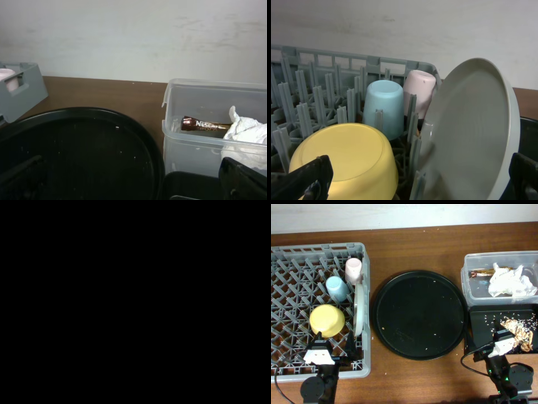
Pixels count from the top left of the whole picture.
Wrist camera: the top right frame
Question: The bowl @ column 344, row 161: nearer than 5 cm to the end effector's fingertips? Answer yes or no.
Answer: no

